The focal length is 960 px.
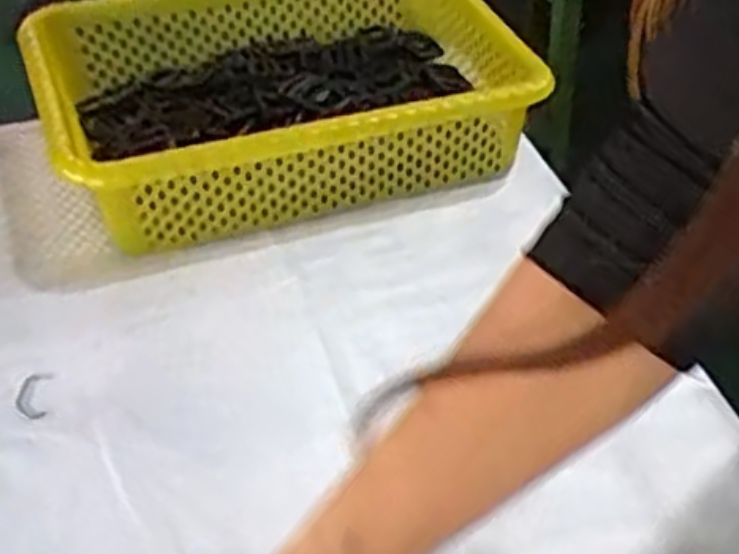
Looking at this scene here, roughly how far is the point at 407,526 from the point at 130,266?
0.412 m

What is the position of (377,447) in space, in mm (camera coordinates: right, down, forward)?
(3, 65, 367)

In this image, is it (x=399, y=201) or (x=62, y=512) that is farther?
(x=399, y=201)

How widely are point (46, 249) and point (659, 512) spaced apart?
47.5cm

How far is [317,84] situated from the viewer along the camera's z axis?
2.667 feet

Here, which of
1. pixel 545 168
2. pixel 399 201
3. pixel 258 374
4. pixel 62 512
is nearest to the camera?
pixel 62 512

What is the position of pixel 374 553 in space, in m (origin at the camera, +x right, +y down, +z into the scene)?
(0.002, 0.104, 0.354)

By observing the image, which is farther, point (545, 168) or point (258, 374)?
point (545, 168)

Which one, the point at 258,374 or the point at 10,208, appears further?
the point at 10,208

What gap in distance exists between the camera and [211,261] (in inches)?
28.10

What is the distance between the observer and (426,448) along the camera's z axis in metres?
0.354

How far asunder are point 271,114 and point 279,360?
0.242 meters

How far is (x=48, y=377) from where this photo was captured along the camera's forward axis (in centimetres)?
63.1

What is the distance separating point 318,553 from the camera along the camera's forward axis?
353mm

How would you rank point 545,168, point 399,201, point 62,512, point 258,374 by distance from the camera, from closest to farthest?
point 62,512
point 258,374
point 399,201
point 545,168

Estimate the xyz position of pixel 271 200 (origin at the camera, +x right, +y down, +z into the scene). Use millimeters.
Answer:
(-67, -52, 718)

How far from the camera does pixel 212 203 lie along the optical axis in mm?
703

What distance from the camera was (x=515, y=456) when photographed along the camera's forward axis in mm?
362

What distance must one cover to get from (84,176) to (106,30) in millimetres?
229

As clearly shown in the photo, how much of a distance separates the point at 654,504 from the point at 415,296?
0.225m

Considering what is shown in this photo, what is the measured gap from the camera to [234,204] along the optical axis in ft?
2.332

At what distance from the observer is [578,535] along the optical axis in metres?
0.512

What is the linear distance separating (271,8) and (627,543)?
564 millimetres
